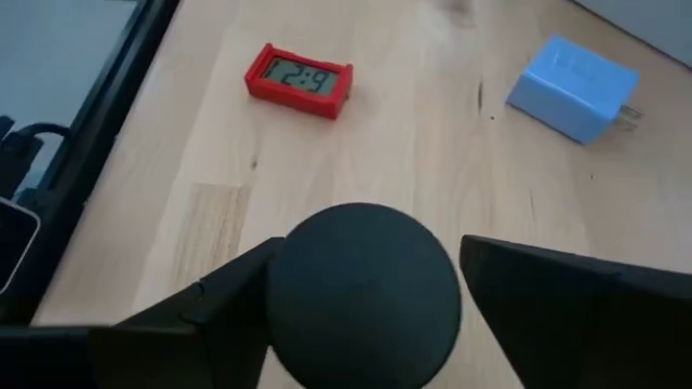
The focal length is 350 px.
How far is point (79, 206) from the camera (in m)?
0.20
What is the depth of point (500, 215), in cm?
19.6
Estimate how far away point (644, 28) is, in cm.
24.7
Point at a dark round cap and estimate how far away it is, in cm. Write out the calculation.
Location: (363, 293)
Opposite edges: (267, 296), (460, 296)
Apparent size = 460 - 267 = 193 px
Real size: about 3.8 cm
Depth = focal length * real size / apparent size = 350 * 3.8 / 193 = 6.9 cm
